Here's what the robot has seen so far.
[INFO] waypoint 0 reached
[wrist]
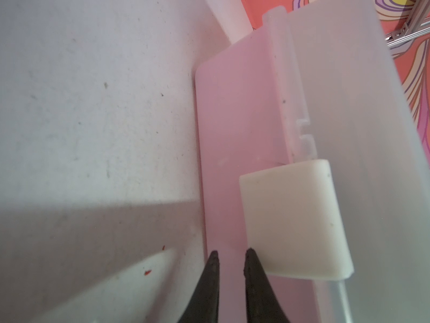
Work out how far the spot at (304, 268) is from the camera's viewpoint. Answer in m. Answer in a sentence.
Along the camera's viewing axis, the spot at (304, 268) is 0.073 m out.
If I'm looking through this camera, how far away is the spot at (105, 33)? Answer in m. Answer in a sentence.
The picture puts the spot at (105, 33) at a depth of 0.088 m.
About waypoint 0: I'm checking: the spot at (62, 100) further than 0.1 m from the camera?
no
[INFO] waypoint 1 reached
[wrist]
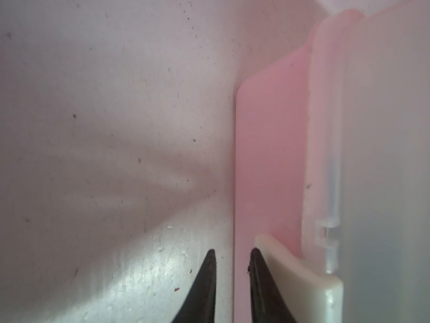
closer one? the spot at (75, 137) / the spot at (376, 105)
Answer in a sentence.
Of the spot at (376, 105) and the spot at (75, 137), the one nearer the lens is the spot at (376, 105).
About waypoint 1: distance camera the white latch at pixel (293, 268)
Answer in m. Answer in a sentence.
Judging by eye, the white latch at pixel (293, 268) is 0.077 m from the camera.
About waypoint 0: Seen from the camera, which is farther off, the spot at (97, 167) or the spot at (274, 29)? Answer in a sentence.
Looking at the spot at (97, 167) and the spot at (274, 29), the one further back is the spot at (274, 29).
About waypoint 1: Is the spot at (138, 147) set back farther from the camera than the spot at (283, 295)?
yes
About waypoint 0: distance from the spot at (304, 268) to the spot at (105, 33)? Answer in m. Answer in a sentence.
Between the spot at (304, 268) and the spot at (105, 33), the distance is 0.132 m.
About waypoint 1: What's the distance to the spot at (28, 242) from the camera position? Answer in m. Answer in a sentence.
From where the picture was taken, the spot at (28, 242) is about 0.087 m away.
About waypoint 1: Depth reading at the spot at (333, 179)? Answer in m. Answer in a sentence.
Judging by eye, the spot at (333, 179) is 0.066 m from the camera.
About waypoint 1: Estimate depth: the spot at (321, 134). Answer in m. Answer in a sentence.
The spot at (321, 134) sits 0.065 m from the camera.
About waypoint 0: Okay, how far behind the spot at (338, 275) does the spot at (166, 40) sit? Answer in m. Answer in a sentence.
The depth of the spot at (166, 40) exceeds that of the spot at (338, 275) by 0.059 m.
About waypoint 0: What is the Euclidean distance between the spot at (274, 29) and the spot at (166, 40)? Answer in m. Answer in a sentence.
The distance from the spot at (274, 29) to the spot at (166, 40) is 0.073 m.
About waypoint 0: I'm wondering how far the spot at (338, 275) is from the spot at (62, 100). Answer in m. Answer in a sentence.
A straight line from the spot at (62, 100) to the spot at (338, 275) would be 0.119 m long.
